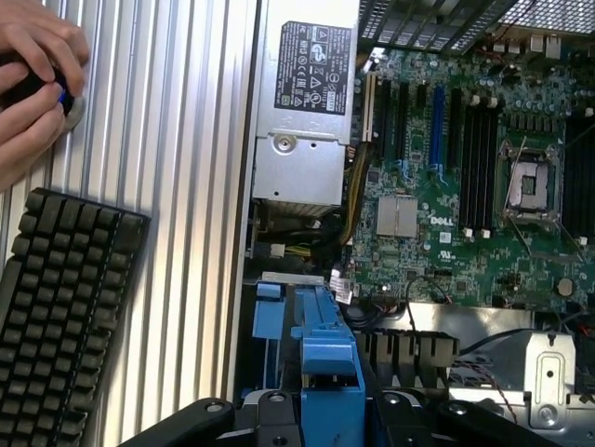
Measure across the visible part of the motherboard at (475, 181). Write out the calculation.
Actual size ≈ 28.8 cm
Opposite edges: (469, 304), (482, 51)
Apparent size = √((482 − 469)² + (304 − 51)²) = 253 px
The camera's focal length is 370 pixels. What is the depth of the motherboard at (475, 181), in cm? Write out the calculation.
Distance from the camera = focal length × actual size / apparent size = 370 × 28.8 / 253 = 42.1 cm
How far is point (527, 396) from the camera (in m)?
0.325
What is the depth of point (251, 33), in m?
0.422
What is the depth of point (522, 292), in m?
0.408
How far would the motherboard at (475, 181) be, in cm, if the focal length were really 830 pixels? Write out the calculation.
Distance from the camera = focal length × actual size / apparent size = 830 × 28.8 / 253 = 94.5 cm
